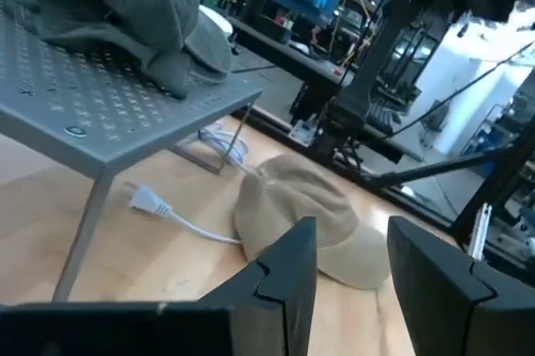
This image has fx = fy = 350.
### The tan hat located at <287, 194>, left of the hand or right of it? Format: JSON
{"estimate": "left"}

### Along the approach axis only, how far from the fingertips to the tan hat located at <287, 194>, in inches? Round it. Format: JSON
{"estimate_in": 10}

